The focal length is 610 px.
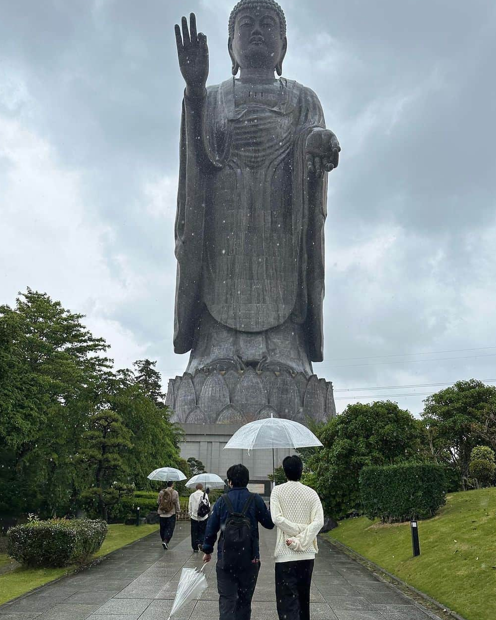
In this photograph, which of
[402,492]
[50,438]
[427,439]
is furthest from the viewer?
[427,439]

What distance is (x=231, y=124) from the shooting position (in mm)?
27900

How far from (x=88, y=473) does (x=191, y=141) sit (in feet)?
52.4

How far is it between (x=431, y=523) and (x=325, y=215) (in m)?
19.9

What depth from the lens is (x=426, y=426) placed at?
19344 millimetres

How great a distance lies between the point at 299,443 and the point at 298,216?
853 inches

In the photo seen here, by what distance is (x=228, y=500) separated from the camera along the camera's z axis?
447cm

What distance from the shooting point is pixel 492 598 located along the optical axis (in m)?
5.93

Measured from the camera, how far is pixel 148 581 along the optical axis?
761 cm

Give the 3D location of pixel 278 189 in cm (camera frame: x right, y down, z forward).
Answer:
(141, -566, 2867)

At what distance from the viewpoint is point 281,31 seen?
2934 centimetres

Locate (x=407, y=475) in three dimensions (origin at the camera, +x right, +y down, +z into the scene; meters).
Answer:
(2.93, 3.05, 11.20)

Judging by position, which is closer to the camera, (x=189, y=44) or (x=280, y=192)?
(x=189, y=44)

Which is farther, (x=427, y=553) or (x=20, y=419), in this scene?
(x=20, y=419)

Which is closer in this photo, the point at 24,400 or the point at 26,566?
the point at 26,566

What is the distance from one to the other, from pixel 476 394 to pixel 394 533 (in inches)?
386

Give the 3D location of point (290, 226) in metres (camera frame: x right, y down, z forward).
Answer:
(1.96, -3.89, 28.57)

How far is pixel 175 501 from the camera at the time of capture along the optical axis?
11451 mm

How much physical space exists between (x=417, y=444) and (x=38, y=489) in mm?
9382

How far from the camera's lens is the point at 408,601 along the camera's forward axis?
6501 mm

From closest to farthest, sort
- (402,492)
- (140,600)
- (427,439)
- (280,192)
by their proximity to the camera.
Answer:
(140,600), (402,492), (427,439), (280,192)

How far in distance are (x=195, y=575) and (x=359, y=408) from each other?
10407mm

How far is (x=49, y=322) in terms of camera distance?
1987 cm
